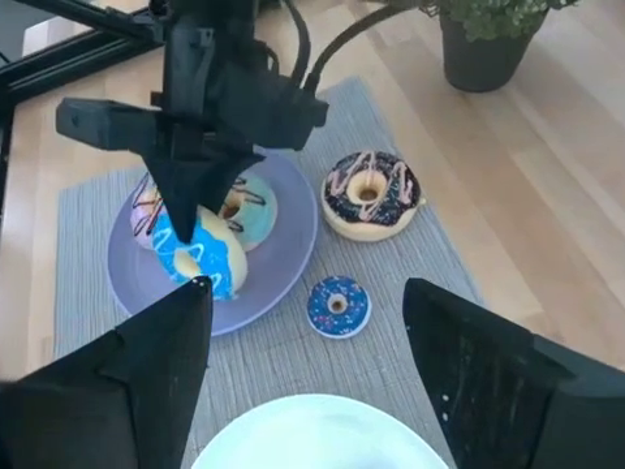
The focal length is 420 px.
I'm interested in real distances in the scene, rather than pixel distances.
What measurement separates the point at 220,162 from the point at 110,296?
0.190 meters

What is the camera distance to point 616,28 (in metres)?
0.440

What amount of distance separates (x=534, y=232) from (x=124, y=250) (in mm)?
358

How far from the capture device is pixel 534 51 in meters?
0.443

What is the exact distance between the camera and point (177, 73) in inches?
10.12

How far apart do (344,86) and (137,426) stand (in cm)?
44.8

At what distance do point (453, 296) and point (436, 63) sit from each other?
42.0 centimetres

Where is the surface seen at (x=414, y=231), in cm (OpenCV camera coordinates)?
(8.5, -0.3, 36.5)

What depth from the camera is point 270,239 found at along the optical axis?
377mm

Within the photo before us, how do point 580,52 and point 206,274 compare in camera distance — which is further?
point 580,52

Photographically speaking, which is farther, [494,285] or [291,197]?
[291,197]

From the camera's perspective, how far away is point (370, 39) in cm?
49.2

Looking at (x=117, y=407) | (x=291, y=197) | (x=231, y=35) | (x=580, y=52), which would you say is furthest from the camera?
(x=580, y=52)

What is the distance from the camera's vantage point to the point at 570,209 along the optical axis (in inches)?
13.99

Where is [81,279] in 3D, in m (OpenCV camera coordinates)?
(-0.228, 0.044, 0.393)

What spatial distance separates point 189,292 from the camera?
91 millimetres

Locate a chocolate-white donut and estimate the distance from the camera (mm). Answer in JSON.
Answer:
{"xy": [370, 196], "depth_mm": 376}

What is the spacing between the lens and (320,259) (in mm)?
366
